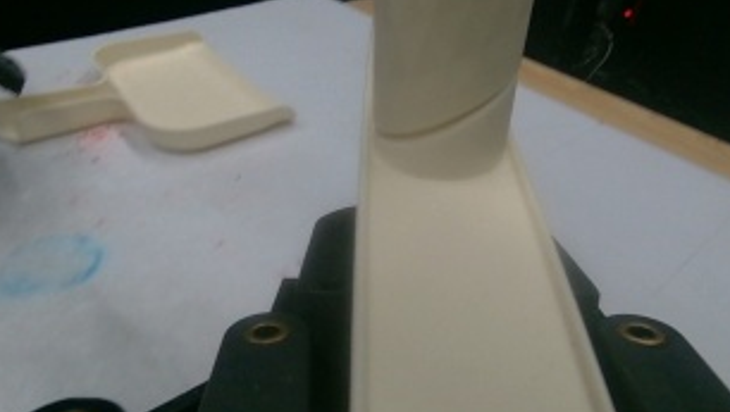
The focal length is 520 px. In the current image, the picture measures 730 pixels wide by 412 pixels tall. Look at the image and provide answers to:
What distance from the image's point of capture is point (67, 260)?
0.274 metres

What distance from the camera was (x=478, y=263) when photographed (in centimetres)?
8.3

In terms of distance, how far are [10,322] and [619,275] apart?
0.309 m

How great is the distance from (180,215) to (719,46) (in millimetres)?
1698

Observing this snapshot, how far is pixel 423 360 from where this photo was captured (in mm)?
71

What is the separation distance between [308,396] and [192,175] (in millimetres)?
299

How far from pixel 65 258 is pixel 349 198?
160mm

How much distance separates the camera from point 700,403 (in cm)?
5.8

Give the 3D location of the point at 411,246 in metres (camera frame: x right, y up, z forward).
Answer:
(0.008, -0.007, 0.087)

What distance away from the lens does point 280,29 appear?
21.19 inches

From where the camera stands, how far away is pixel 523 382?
0.067 metres

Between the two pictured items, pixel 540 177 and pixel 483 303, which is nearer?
pixel 483 303

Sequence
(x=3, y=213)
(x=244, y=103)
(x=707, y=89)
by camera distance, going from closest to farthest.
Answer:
(x=3, y=213), (x=244, y=103), (x=707, y=89)

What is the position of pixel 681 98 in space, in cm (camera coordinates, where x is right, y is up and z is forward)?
(99.9, 33.9, 161.6)

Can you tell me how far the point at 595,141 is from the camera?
393 mm

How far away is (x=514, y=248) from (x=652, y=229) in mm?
275

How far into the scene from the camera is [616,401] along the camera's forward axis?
64 mm

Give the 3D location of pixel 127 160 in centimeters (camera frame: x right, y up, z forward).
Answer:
(-15.6, 2.9, 34.7)

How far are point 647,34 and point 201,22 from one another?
63.56 inches

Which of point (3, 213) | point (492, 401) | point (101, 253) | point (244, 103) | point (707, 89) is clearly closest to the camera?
point (492, 401)

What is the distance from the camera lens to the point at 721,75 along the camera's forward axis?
4.873ft

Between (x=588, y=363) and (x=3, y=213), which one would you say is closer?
(x=588, y=363)
